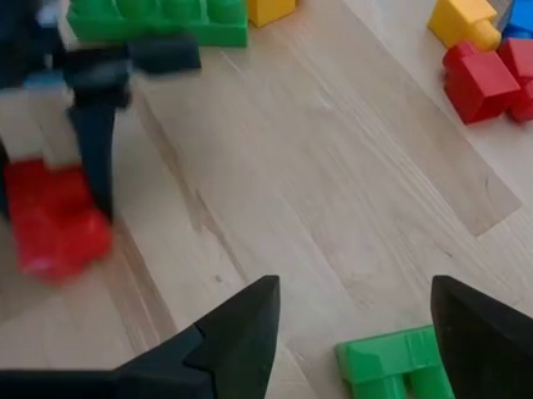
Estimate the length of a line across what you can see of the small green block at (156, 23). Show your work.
Actual span ≈ 12.6 cm
Edges: (70, 23), (246, 23)
Span in pixels = 246 - 70 = 176 px
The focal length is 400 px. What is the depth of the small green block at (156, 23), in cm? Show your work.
Depth = focal length · actual span / span in pixels = 400 · 12.6 / 176 = 28.6 cm
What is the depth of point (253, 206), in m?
0.253
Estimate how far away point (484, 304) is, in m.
0.085
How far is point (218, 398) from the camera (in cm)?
6.1
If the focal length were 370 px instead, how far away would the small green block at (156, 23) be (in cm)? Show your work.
Depth = focal length · actual span / span in pixels = 370 · 12.6 / 176 = 26.5 cm
